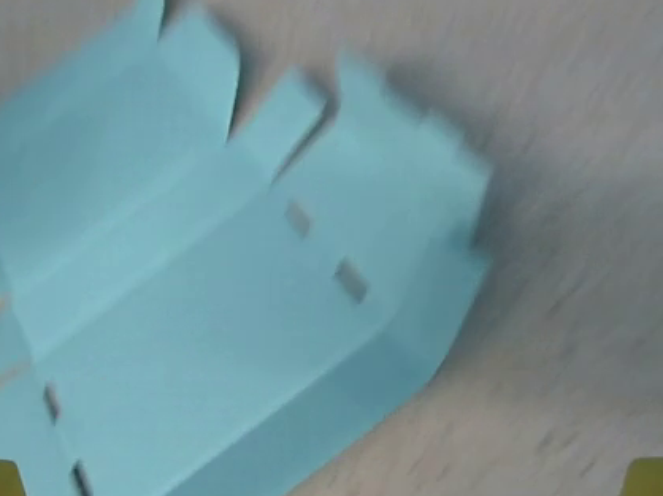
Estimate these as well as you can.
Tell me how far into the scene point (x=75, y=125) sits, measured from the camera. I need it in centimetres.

Looks like 36.5 cm.

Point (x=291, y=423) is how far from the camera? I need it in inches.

It's roughly 10.0 in from the lens.

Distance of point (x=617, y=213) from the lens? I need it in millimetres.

It's 260 mm away.

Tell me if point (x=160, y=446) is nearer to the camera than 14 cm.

No.

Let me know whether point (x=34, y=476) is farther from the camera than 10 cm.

Yes.

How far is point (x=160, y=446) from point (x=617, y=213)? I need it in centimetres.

Best guess: 21.7 cm.

